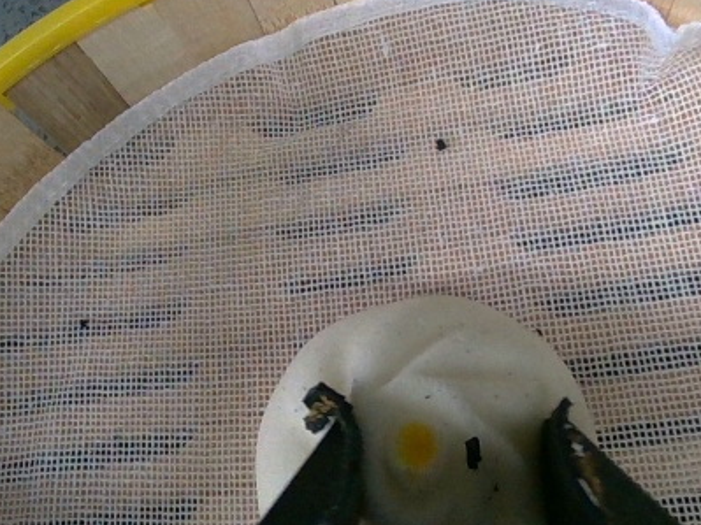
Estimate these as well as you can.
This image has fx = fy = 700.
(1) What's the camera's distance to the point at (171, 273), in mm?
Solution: 151 millimetres
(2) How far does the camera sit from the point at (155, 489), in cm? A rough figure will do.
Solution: 13 centimetres
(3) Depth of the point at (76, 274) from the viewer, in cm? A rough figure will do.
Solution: 15 centimetres
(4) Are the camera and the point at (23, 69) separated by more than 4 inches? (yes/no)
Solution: yes
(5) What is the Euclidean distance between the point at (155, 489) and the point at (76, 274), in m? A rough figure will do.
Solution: 0.05 metres
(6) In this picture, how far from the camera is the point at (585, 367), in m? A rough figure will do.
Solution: 0.13 metres
